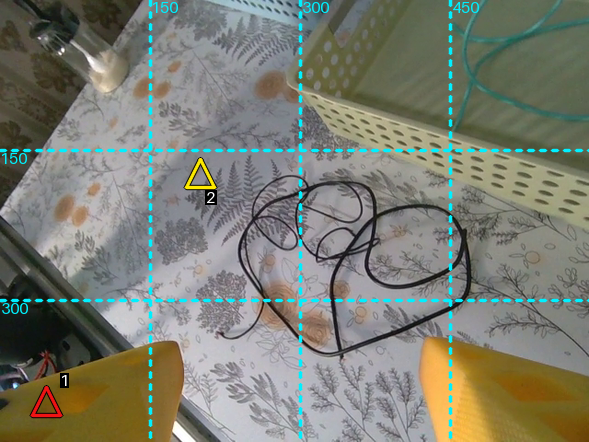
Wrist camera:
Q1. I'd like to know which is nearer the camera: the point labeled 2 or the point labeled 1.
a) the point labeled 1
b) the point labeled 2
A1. a) the point labeled 1

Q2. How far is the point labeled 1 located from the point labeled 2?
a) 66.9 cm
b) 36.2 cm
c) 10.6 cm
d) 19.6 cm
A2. b) 36.2 cm

